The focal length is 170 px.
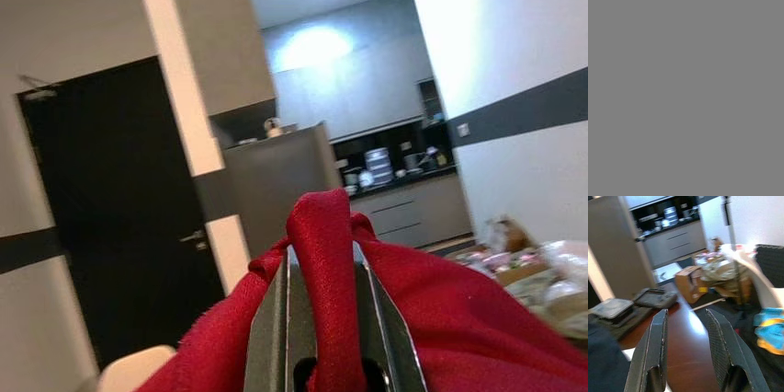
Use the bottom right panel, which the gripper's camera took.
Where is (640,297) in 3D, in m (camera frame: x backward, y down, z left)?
(-0.671, 0.014, 0.190)

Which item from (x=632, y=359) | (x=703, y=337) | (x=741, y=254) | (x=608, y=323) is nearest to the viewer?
(x=632, y=359)

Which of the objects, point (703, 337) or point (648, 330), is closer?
point (648, 330)

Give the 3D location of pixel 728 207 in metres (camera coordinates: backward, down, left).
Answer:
(-1.128, -0.580, -0.281)

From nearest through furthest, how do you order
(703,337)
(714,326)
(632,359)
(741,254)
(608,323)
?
(632,359) < (714,326) < (703,337) < (608,323) < (741,254)

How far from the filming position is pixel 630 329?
1.727 feet

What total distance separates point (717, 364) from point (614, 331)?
0.51m

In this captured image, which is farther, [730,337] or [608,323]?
[608,323]

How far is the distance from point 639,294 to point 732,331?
0.65 meters

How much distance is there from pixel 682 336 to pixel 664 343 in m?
0.37

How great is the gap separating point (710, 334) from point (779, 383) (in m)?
0.37

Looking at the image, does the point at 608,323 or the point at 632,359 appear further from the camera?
the point at 608,323

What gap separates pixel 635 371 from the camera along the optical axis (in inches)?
2.50

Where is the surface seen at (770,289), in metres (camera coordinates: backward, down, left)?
(-0.681, -0.018, -0.331)

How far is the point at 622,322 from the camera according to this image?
0.54 meters

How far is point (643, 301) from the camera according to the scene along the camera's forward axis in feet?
2.08

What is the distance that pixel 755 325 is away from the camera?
54.7 centimetres

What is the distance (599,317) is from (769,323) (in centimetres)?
57.1

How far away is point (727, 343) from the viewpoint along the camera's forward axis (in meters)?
0.08

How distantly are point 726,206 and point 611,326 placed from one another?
103.8 cm

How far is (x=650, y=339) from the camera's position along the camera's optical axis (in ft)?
0.25

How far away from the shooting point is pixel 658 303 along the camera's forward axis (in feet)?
1.88

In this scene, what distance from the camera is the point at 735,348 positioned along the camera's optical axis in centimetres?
7.4
